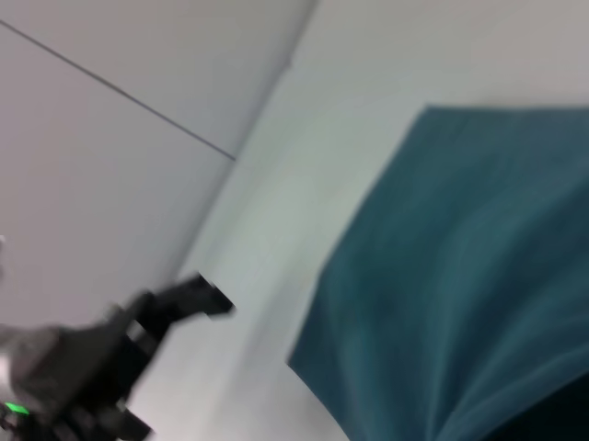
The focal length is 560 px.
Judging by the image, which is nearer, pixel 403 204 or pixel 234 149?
pixel 403 204

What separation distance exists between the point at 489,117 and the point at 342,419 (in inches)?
9.03

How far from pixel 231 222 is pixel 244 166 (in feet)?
0.328

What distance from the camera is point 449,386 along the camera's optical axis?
0.292 meters

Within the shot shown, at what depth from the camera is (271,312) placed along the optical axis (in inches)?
20.57

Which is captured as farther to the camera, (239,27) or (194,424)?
(239,27)

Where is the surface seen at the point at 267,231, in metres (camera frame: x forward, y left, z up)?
(0.616, 0.036, -0.010)

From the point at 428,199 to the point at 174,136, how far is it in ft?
1.589

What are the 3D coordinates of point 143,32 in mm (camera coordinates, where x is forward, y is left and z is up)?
(747, 208, 253)

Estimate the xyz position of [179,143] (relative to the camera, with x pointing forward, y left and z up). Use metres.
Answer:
(0.792, 0.171, 0.113)

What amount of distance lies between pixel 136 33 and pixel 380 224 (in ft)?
1.607

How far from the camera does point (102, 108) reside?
73.7 centimetres

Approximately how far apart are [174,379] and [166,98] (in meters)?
0.379

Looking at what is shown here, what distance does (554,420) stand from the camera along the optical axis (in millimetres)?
244

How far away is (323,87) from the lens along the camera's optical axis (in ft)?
2.218

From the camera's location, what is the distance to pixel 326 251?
0.494 meters

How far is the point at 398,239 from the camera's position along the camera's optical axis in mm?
404

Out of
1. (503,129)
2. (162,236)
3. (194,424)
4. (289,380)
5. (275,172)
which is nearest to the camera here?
(503,129)

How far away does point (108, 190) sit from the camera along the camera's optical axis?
2.482 feet

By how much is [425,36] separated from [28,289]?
0.574 meters

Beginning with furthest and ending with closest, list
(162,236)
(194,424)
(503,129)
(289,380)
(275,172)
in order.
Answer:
(162,236)
(275,172)
(194,424)
(289,380)
(503,129)

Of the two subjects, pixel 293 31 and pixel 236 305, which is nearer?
pixel 236 305

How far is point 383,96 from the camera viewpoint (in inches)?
21.29
